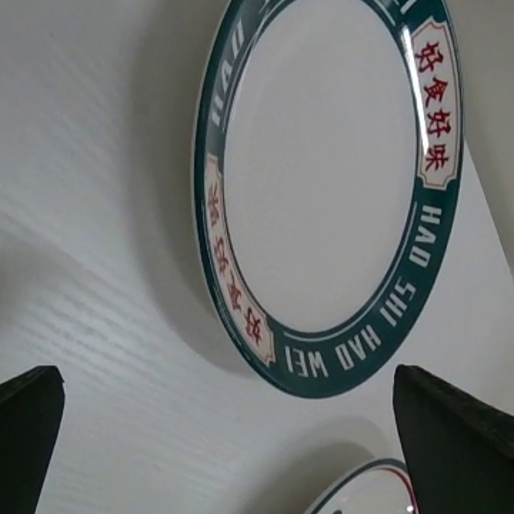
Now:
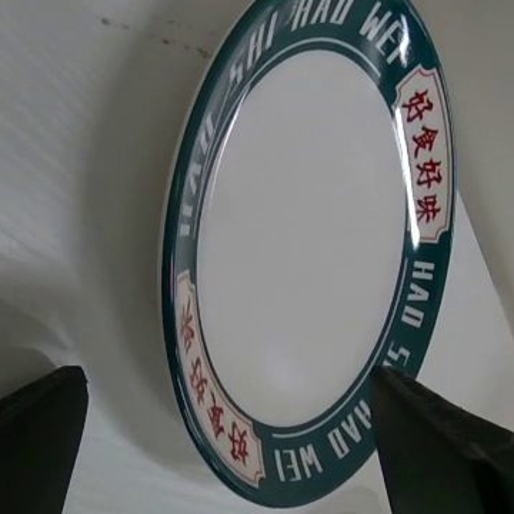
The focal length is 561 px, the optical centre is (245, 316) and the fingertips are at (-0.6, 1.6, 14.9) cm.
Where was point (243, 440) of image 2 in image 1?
[257, 325]
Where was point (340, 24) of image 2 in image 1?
out of view
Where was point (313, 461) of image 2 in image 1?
[320, 366]
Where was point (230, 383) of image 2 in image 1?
[248, 276]
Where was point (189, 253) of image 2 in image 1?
[218, 143]
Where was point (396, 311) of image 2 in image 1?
[404, 250]
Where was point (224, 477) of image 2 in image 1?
[239, 343]
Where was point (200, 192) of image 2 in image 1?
[231, 91]
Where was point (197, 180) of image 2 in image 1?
[228, 79]
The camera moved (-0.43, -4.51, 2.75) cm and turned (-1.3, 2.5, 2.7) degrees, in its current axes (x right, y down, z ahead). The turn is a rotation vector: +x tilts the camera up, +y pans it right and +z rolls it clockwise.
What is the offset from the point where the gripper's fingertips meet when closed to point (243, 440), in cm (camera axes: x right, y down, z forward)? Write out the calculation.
Same point in image 1: (257, 325)
Lens distortion: small
Without the rotation = (257, 325) rotated by (1.3, -2.5, -2.7) degrees = (233, 312)
Parallax in y = 312 − 440 = -128 px
Pixels from centre = 312 − 316 = -4 px
Depth = (focal length × move down − pixels from centre × move ahead) ÷ parallax = (561 × (-4.51) − (-4) × 2.75) ÷ (-128) = (-2530.11 − (-11)) ÷ (-128) = -2519.11 ÷ (-128) = 19.7 cm
Right of the camera = (x − centre x) × depth ÷ focal length = (243 − 245) × 19.7 ÷ 561 = -0.1 cm
Down from the camera = (y − centre y) × depth ÷ focal length = (440 − 316) × 19.7 ÷ 561 = 4.4 cm
Offset = (right, down, depth) − fingertips = (-0.1, 4.4, 19.7) − (-0.6, 1.6, 14.9) = (0.5, 2.8, 4.8) cm
If I closed now, would that point be between the fingertips? no
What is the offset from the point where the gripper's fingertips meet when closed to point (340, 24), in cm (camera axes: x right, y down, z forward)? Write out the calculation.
Same point in image 1: out of view, so can't triangulate
Estimated depth ≈ 19.6 cm
Right of the camera = (x − centre x) × depth ÷ focal length = (340 − 245) × 19.6 ÷ 561 = 3.3 cm
Down from the camera = (y − centre y) × depth ÷ focal length = (24 − 316) × 19.6 ÷ 561 = -10.2 cm
Offset = (right, down, depth) − fingertips = (3.3, -10.2, 19.6) − (-0.6, 1.6, 14.9) = (3.9, -11.8, 4.7) cm
If I closed now, would that point be between the fingertips? no
